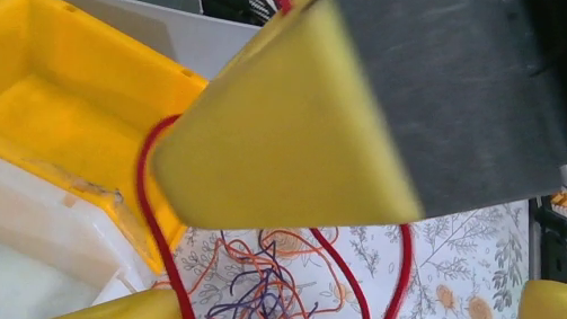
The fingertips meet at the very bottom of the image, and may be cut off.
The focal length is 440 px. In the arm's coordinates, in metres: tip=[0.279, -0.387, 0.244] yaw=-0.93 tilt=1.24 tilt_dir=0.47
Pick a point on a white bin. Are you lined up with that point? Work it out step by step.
White bin: pixel (26, 264)
Spot straight below the gripper: (348, 306)
Gap right in the picture: about -0.110 m
Gap up in the picture: about 0.090 m
Picture right, in the arm's axes = (cos(yaw), sin(yaw)) = (cos(-0.93), sin(-0.93)) = (0.598, -0.802)
Picture up, in the arm's axes = (-sin(yaw), cos(yaw)) = (0.802, 0.598)
Move = gap right * picture right + gap up * picture up = -0.110 * (0.598, -0.802) + 0.090 * (0.802, 0.598) = (0.006, 0.142) m
New position = tip + move = (0.279, -0.387) + (0.006, 0.142) = (0.285, -0.245) m
Distance to move = sqrt(0.006^2 + 0.142^2) = 0.142 m
Lined up (within 0.02 m)? 0.142 >= 0.02, so no
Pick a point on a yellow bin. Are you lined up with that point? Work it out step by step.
Yellow bin: pixel (42, 112)
Spot straight below the gripper: (348, 306)
Gap right in the picture: about -0.148 m
Gap up in the picture: about 0.203 m
Picture right, in the arm's axes = (cos(yaw), sin(yaw)) = (cos(-0.93), sin(-0.93)) = (0.598, -0.802)
Picture up, in the arm's axes = (-sin(yaw), cos(yaw)) = (0.802, 0.598)
Move = gap right * picture right + gap up * picture up = -0.148 * (0.598, -0.802) + 0.203 * (0.802, 0.598) = (0.074, 0.240) m
New position = tip + move = (0.279, -0.387) + (0.074, 0.240) = (0.353, -0.147) m
Distance to move = sqrt(0.074^2 + 0.240^2) = 0.251 m
Lined up (within 0.02 m)? 0.251 >= 0.02, so no
